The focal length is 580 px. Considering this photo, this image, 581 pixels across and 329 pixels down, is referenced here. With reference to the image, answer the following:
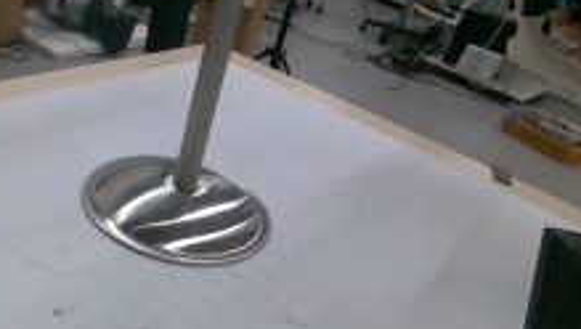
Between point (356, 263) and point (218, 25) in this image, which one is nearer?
point (218, 25)

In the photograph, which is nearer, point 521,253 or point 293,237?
point 293,237

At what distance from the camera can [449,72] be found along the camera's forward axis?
369.8 cm

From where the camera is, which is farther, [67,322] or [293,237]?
[293,237]

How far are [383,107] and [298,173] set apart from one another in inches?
96.44

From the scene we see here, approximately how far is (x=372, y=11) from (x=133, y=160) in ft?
13.496

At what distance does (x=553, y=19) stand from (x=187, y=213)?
31.6cm

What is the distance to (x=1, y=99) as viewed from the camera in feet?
1.693

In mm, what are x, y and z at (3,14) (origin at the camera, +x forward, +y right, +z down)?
(2227, -1156, -612)

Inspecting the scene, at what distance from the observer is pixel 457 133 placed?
115.05 inches

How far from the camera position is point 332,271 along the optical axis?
1.433ft

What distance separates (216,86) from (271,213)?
0.438ft

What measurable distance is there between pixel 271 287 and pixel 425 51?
359.4 centimetres

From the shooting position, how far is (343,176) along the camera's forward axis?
1.939ft

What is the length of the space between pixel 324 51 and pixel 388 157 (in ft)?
9.744

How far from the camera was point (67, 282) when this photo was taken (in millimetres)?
334

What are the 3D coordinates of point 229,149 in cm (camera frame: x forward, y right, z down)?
(56.6, -6.1, -1.4)

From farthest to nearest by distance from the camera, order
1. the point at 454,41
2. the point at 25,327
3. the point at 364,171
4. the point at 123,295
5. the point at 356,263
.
the point at 454,41 → the point at 364,171 → the point at 356,263 → the point at 123,295 → the point at 25,327

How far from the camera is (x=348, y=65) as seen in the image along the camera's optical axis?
344.2 centimetres

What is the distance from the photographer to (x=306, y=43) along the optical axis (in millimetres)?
3601

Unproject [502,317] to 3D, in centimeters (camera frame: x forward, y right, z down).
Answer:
(45.5, 15.6, 11.6)

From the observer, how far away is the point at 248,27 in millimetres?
2762

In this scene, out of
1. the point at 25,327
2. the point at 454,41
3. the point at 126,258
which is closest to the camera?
the point at 25,327
